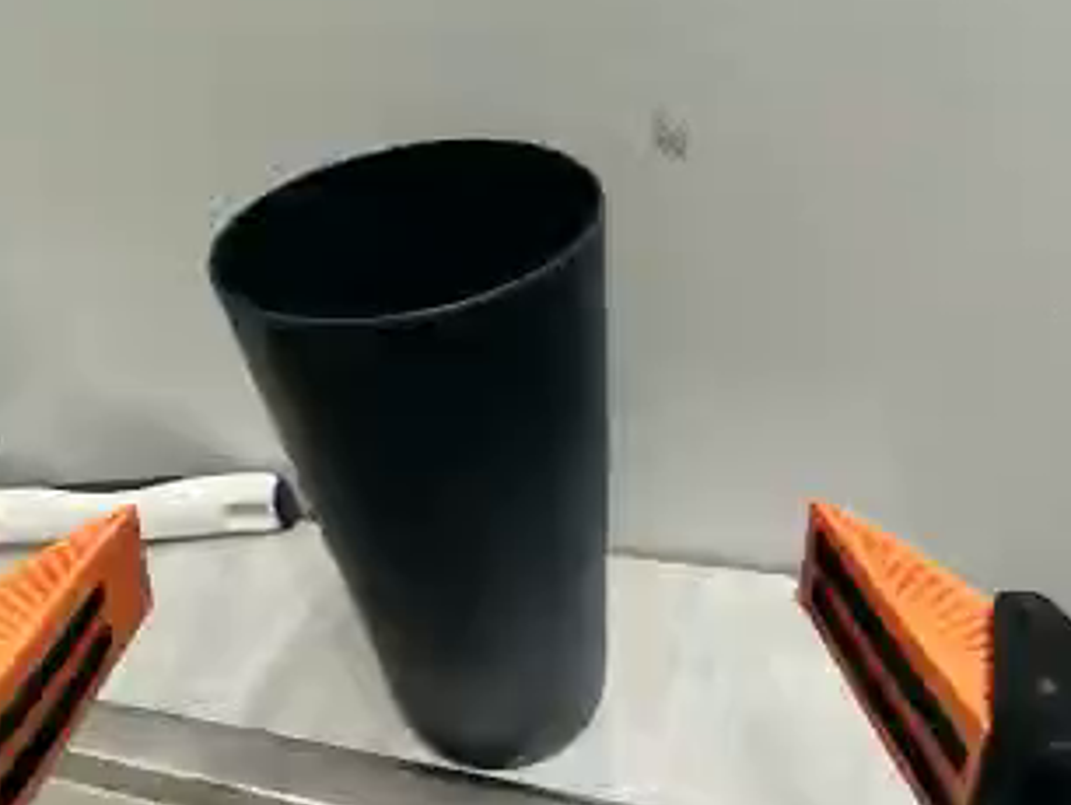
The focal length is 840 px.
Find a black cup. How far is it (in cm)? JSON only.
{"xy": [484, 502], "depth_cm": 18.4}
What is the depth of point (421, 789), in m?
0.25
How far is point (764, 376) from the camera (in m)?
0.26
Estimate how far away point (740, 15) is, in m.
0.21
